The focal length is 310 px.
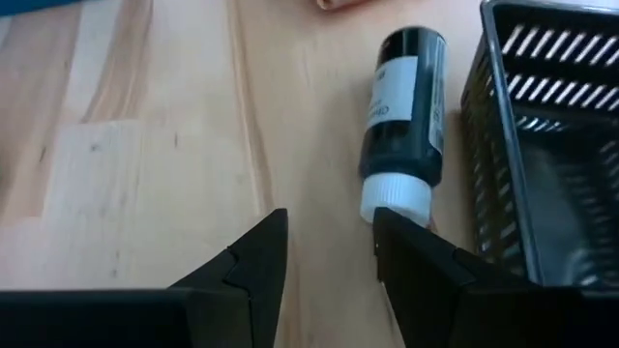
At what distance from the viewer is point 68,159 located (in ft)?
0.506

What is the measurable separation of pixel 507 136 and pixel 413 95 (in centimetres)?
4.2

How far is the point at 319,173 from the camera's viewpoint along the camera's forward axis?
15.5cm

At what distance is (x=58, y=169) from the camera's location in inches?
5.98

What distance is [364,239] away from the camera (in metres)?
0.141

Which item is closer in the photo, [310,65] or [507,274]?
[507,274]

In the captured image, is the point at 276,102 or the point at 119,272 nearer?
the point at 119,272

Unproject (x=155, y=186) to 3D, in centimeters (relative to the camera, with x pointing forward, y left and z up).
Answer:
(14.9, 7.3, -0.6)

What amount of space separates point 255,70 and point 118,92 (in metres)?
0.077

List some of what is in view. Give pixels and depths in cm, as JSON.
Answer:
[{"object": "dark bottle", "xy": [405, 107], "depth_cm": 13.2}]

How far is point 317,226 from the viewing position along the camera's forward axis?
0.143 metres

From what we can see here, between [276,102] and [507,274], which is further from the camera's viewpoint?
[276,102]

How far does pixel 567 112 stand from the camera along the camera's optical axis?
16.9cm

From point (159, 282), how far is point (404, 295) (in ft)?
0.330

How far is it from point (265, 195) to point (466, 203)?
0.313ft

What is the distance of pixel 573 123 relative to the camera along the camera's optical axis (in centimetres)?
16.9

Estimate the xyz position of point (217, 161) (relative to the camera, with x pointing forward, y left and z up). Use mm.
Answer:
(156, 45, 6)

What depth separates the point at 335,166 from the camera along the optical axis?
0.513ft
